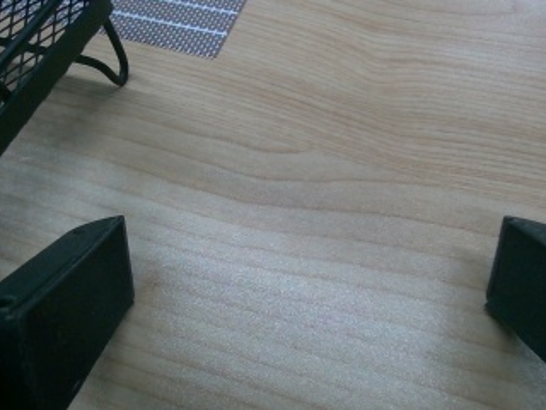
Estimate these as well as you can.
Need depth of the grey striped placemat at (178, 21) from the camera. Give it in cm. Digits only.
15
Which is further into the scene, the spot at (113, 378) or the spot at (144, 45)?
spot at (144, 45)
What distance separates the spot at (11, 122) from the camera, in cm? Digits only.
8
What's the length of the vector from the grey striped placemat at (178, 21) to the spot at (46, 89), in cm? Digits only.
7
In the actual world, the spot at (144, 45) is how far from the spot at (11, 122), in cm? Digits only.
7
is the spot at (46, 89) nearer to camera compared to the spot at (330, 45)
yep
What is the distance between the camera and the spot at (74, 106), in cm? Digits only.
13
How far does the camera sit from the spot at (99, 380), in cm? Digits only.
9
